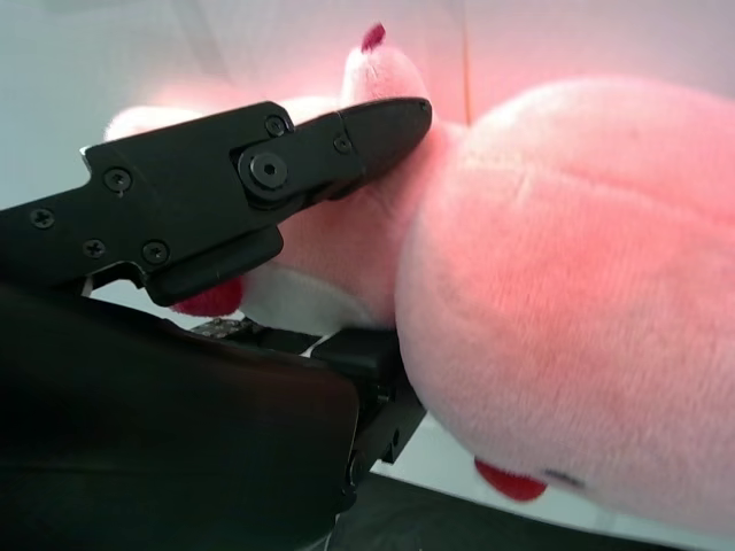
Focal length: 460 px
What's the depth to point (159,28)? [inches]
Maybe 6.5 inches.
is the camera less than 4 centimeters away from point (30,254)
No
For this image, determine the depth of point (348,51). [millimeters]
It's roughly 145 millimeters from the lens.
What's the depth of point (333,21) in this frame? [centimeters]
14.0 centimeters, roughly.
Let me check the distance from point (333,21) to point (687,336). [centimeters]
About 12.9 centimeters.
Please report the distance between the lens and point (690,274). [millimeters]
Roughly 76 millimeters.
